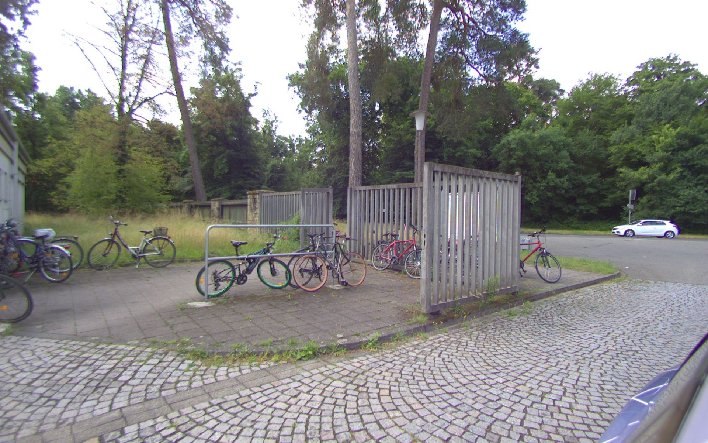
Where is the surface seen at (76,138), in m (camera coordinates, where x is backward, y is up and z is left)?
(-22.34, 4.60, 16.67)

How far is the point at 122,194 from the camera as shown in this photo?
22682 mm

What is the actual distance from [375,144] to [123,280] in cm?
3792

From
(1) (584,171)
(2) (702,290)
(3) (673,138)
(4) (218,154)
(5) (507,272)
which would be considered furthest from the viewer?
(4) (218,154)

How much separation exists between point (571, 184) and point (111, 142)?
44603 millimetres

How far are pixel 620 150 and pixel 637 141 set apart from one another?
5.76 feet

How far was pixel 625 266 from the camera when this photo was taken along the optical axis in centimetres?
1227

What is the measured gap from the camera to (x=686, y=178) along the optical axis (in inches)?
1359

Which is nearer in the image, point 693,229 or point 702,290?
point 702,290

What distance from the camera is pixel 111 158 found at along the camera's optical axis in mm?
24306

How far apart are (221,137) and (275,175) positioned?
11013 millimetres

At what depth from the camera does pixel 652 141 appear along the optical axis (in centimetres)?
3689

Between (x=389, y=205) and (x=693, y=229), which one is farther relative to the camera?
(x=693, y=229)

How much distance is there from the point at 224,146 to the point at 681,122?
53.0 metres

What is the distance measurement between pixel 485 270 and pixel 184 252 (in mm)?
7797

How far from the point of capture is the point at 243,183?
47.1 meters

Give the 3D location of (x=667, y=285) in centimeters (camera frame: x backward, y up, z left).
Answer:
(-886, -158, -769)

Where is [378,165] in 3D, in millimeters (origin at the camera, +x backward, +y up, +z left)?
(-47043, 6359, -3813)

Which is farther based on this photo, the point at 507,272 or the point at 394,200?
the point at 394,200

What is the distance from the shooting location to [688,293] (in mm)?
7872

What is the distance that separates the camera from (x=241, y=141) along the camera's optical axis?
48.5 m

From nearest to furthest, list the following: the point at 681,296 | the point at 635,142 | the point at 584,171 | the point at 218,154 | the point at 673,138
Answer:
the point at 681,296 → the point at 673,138 → the point at 635,142 → the point at 584,171 → the point at 218,154

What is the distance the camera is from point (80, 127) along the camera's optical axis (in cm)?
2112
